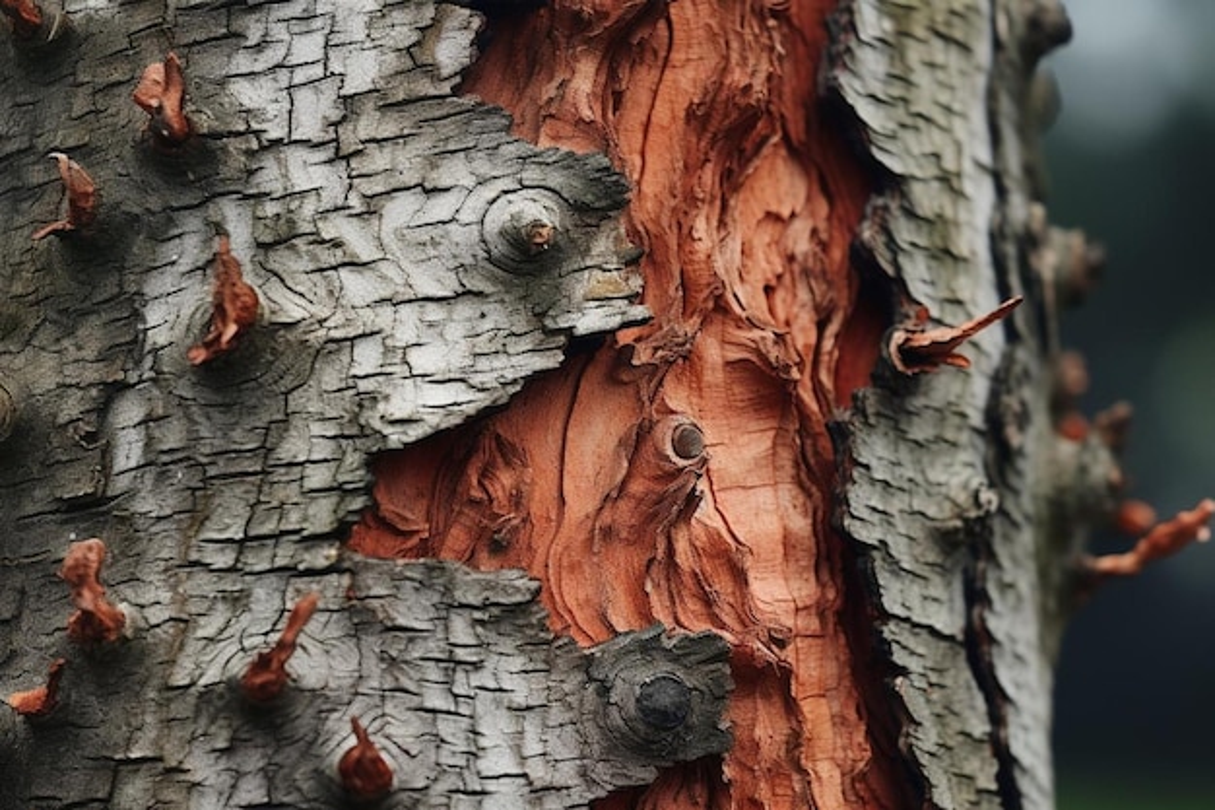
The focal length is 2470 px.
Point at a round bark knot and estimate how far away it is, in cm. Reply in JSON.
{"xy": [660, 694], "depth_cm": 68.1}
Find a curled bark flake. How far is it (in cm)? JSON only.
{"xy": [938, 340], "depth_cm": 75.6}
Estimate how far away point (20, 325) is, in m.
0.737
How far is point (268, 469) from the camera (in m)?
0.691
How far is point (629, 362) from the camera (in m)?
0.729
